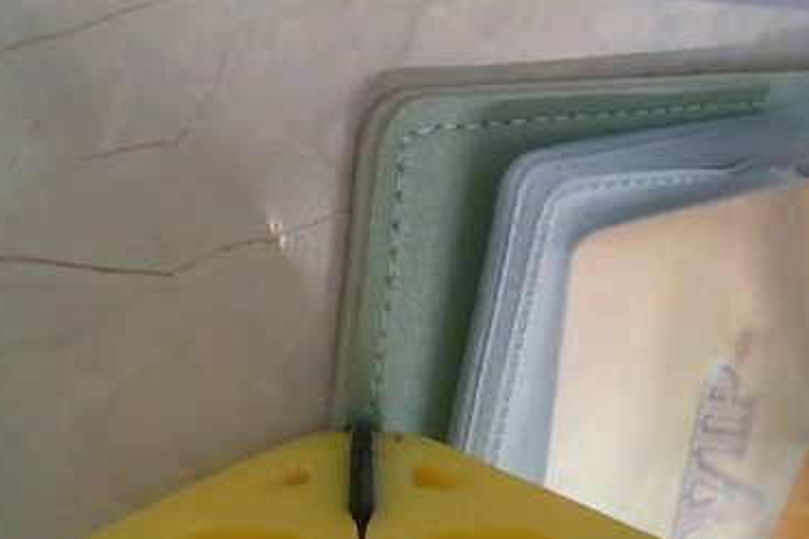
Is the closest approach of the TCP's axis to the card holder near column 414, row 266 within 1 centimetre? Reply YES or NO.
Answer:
NO
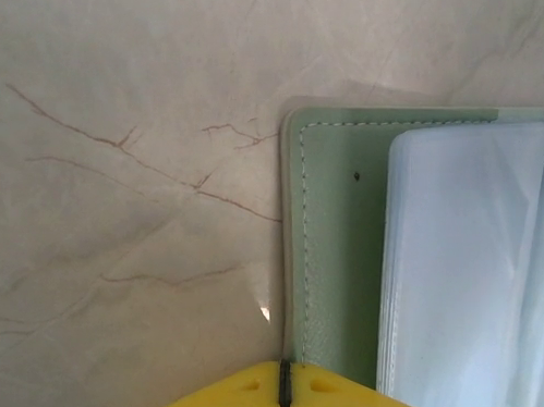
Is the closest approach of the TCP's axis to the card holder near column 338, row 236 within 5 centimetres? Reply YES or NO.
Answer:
YES
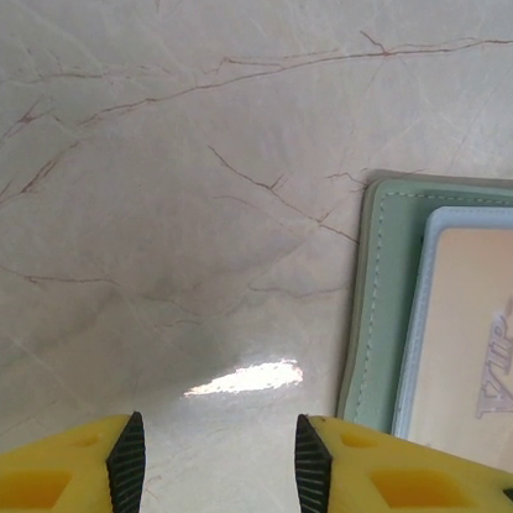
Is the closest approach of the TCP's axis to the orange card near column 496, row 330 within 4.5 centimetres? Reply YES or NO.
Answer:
NO
